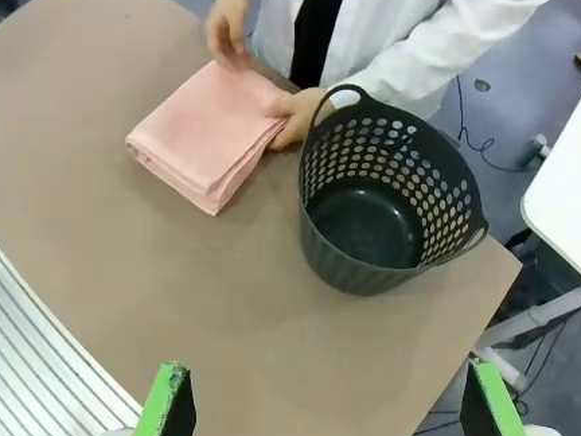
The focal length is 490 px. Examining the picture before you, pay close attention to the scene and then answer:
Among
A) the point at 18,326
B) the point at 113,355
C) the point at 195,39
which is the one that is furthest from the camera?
the point at 195,39

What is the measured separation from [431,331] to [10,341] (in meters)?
0.762

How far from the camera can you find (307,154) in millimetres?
640

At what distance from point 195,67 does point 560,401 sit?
170.3 cm

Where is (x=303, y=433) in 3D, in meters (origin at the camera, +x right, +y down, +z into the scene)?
(0.017, 0.312, 0.657)

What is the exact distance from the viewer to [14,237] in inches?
28.95

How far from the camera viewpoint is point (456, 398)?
1576 mm

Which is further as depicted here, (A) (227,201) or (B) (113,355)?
(A) (227,201)

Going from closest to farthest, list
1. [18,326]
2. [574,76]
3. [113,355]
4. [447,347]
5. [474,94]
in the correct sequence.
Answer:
[113,355] → [447,347] → [18,326] → [474,94] → [574,76]

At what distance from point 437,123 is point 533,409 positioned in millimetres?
1242

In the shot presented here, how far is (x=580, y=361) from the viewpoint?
164.2 cm

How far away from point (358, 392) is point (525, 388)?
123.9 cm

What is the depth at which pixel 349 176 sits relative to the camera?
2.606ft

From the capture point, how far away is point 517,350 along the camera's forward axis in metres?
1.627

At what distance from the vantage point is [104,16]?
3.130ft

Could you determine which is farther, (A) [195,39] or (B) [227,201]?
(A) [195,39]

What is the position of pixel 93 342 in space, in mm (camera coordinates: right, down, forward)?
(-301, 185, 682)

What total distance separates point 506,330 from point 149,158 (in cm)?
118.3

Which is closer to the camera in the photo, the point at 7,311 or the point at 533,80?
the point at 7,311

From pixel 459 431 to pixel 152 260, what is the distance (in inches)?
51.90

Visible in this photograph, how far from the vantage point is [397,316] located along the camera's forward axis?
29.30 inches

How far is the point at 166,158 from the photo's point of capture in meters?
0.750

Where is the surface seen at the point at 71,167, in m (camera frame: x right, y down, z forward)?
(-0.385, -0.092, 0.798)
